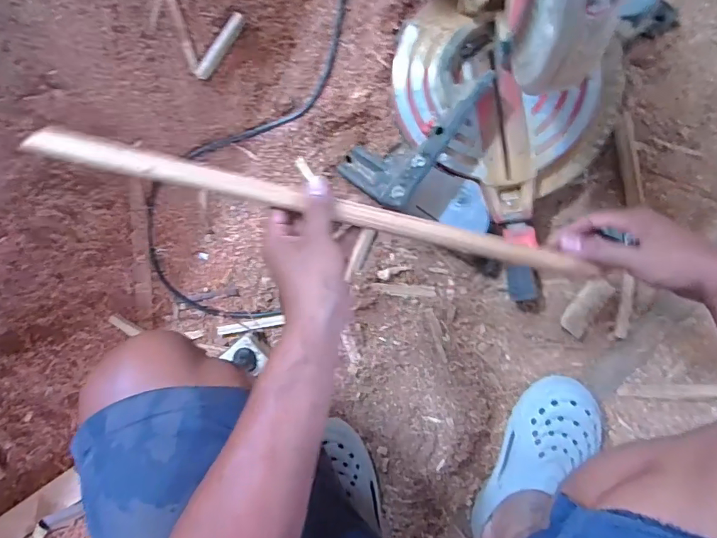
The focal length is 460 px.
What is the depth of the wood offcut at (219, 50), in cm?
69.7
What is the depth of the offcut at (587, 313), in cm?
68.2
